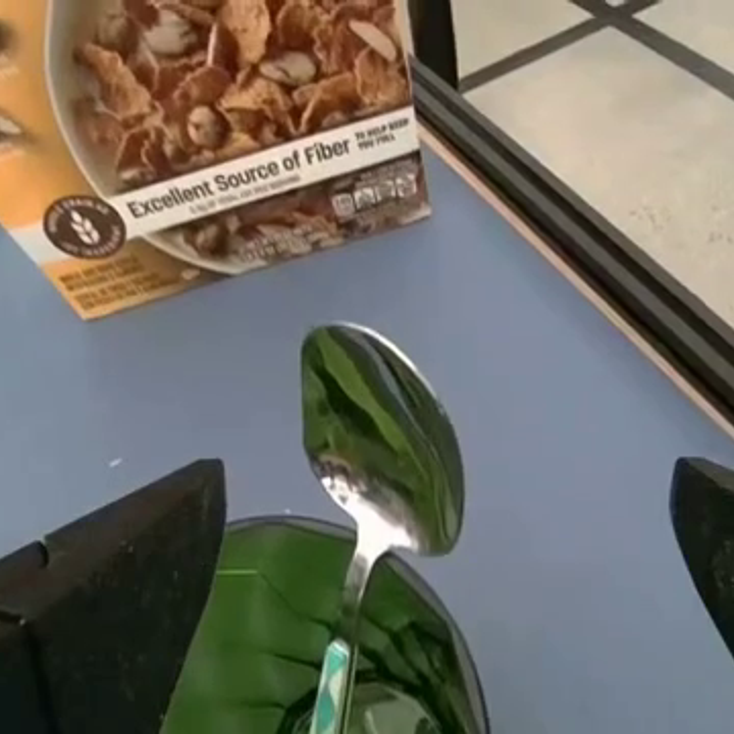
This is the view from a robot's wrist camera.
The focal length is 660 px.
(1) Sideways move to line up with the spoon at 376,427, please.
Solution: 1.1 cm to the left.
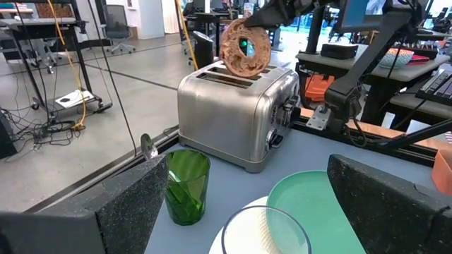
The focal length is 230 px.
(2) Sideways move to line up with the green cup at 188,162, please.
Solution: 8.3 cm to the left.
